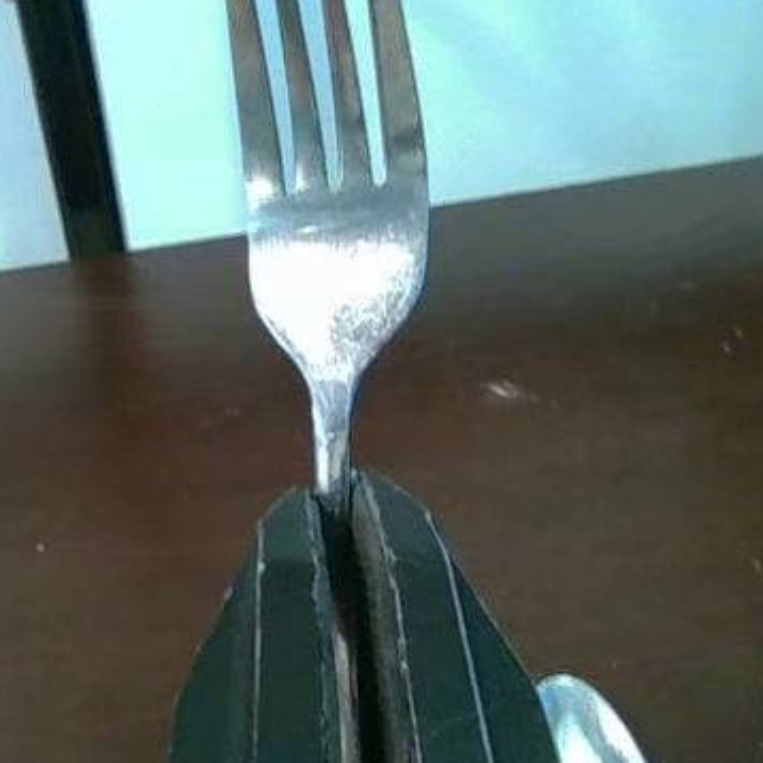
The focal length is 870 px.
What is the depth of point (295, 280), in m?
0.121
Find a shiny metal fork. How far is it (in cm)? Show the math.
Location: (335, 248)
Endpoints: (248, 205), (424, 189)
Size in pixels = √((424 - 248)² + (205 - 189)²) = 177 px
True size ≈ 2.5 cm
Depth = focal length · true size / size in pixels = 870 · 2.5 / 177 = 12.3 cm
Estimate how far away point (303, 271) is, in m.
0.121
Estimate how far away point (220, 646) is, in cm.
7.9
